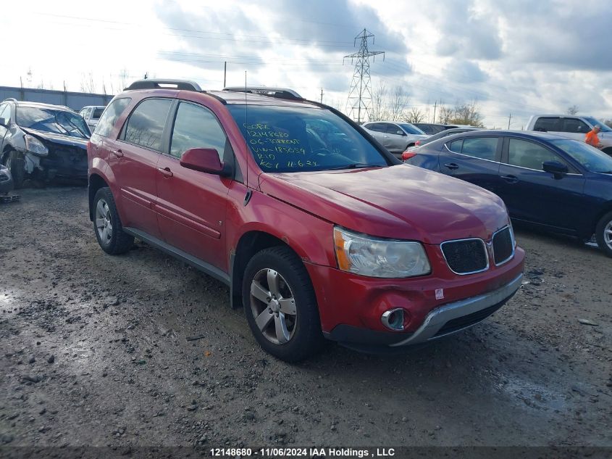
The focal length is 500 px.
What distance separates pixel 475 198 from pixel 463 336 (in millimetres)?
1143

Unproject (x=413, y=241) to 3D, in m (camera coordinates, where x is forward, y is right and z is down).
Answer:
(3.00, 0.64, 0.07)

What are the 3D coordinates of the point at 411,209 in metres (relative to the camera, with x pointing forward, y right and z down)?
(3.20, 0.67, -0.12)

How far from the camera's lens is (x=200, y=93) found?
14.6 feet

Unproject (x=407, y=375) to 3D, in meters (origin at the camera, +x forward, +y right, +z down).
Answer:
(3.46, 0.70, 1.01)

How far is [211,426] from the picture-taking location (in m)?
2.83

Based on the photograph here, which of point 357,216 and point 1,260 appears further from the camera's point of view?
point 1,260

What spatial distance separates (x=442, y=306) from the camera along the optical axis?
2.98 meters

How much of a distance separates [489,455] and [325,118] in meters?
3.17

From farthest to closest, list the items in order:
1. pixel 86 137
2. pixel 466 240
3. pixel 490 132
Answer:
pixel 86 137 > pixel 490 132 > pixel 466 240

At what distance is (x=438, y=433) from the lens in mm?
2850

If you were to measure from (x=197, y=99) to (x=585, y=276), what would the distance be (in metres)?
4.64

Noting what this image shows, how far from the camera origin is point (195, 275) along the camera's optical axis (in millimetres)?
5242

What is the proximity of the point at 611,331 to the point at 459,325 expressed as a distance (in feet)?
6.33

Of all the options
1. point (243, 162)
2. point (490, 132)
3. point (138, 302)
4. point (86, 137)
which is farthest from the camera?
point (86, 137)

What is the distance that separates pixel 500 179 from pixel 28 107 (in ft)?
31.3

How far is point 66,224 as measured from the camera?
23.9 ft

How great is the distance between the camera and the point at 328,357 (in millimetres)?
3658

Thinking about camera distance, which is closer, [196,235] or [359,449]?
[359,449]

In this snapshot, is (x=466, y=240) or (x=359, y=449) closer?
(x=359, y=449)

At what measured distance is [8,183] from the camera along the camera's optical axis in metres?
8.61

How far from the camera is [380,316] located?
2.92m

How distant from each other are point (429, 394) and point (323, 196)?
144 cm
